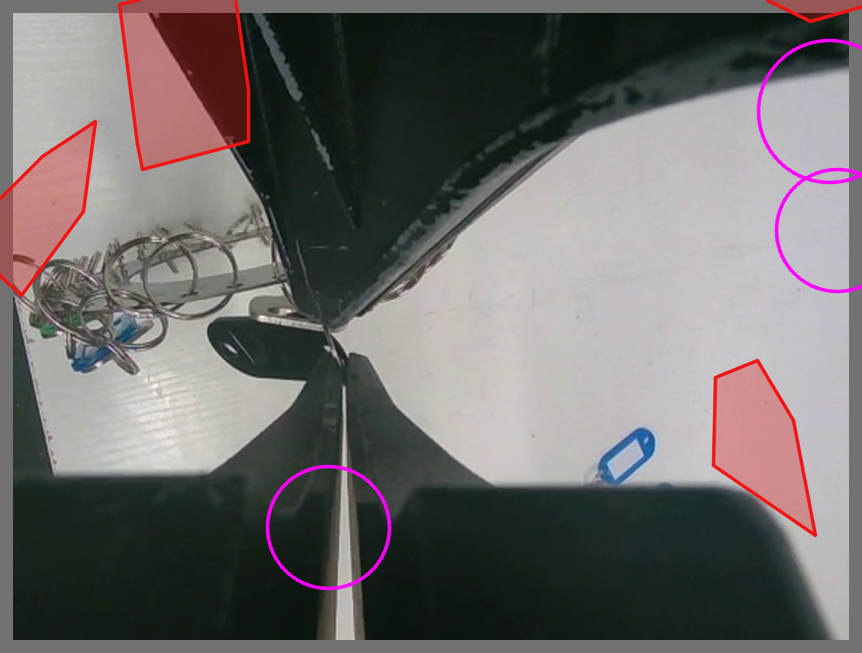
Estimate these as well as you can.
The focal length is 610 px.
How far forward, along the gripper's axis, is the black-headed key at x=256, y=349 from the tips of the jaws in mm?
14 millimeters
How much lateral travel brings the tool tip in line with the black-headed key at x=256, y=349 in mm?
left: 24 millimeters
